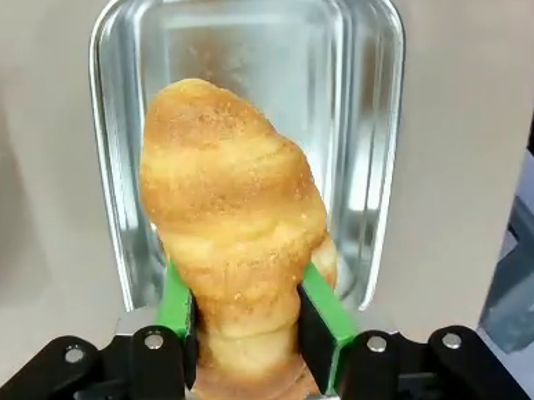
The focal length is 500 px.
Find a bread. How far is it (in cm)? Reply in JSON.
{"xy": [232, 199], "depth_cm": 11.8}
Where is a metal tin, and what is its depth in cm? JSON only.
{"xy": [308, 46], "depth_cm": 24.9}
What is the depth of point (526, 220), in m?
1.09
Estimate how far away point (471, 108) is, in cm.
27.5
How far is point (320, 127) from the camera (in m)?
0.27
